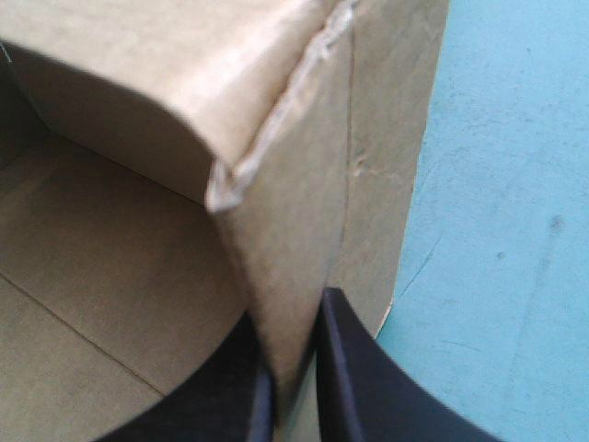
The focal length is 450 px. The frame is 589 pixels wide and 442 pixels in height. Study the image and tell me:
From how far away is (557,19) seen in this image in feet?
1.115

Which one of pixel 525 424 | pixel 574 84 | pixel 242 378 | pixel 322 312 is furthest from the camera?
pixel 574 84

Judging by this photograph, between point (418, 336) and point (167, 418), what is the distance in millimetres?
185

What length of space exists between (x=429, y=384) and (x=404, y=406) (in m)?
0.162

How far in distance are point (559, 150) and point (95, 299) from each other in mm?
278

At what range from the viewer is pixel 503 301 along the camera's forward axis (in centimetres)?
23.1

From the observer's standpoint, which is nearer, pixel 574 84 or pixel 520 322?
pixel 520 322

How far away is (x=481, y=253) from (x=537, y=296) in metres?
0.033

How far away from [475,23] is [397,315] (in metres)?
0.242

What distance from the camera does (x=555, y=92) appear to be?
0.992 ft

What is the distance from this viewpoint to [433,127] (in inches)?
11.80

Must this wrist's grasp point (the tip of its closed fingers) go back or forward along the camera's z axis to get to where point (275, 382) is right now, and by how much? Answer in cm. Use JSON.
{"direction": "back", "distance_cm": 3.3}

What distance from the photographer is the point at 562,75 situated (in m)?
0.310

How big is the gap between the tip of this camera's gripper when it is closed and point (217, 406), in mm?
56

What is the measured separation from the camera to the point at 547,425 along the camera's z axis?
0.198 metres

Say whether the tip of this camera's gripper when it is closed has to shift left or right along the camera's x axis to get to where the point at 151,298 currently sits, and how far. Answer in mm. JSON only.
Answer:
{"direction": "left", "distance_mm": 74}

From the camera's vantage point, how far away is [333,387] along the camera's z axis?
79 mm

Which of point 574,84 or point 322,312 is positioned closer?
point 322,312

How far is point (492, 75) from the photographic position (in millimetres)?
318

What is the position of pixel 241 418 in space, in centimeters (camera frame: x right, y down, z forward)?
(-0.7, 3.1, 6.4)

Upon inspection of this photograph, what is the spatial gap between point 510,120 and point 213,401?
0.283 meters

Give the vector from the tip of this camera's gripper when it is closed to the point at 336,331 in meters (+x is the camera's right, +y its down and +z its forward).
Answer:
(0.007, -0.005, -0.029)

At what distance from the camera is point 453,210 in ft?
0.864

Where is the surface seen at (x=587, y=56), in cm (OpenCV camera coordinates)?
(20.3, -9.9, 31.6)

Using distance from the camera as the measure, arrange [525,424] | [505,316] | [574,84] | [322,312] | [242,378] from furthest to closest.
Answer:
[574,84], [505,316], [525,424], [322,312], [242,378]

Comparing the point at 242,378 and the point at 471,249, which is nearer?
the point at 242,378

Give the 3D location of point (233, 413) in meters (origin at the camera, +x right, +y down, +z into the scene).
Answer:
(-0.009, 0.031, 0.066)
